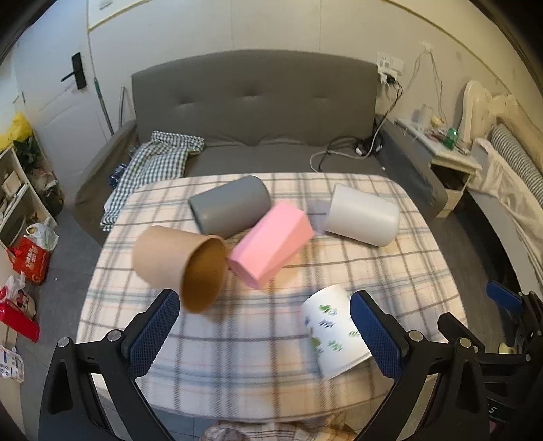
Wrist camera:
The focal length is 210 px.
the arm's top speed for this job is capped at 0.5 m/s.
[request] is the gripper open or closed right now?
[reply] it's open
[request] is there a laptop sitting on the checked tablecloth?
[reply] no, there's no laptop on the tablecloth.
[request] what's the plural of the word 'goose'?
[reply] geese
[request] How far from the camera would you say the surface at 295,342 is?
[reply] About 20.3 centimetres.
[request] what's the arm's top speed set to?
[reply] 0.5 m/s
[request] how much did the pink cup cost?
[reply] i can't tell its price from the photo.
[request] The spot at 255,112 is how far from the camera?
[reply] About 79.7 centimetres.
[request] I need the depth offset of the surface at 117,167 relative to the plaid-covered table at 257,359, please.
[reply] About 52.7 centimetres.
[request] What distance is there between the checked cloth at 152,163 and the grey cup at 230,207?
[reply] About 64.7 centimetres.
